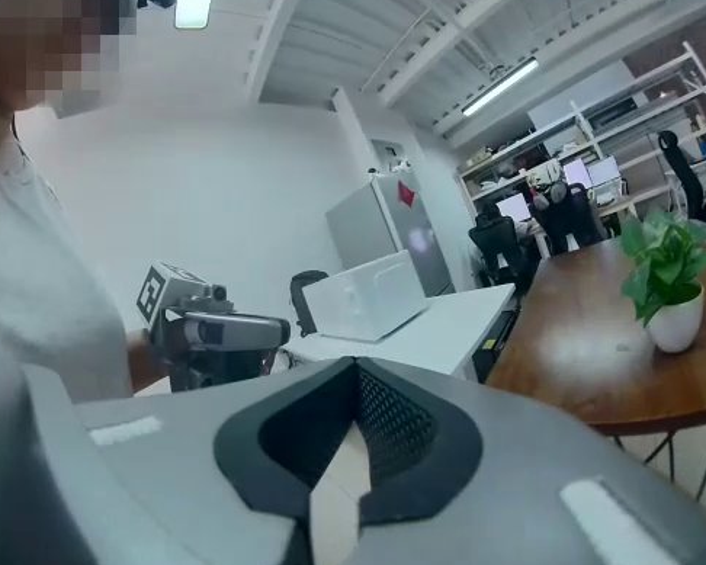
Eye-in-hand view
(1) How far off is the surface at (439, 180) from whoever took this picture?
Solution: 2.66 metres
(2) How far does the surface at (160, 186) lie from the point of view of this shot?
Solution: 1.06 metres
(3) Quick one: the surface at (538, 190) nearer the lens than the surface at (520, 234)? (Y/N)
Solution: Y
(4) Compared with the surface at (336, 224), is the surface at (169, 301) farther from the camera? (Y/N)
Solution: N
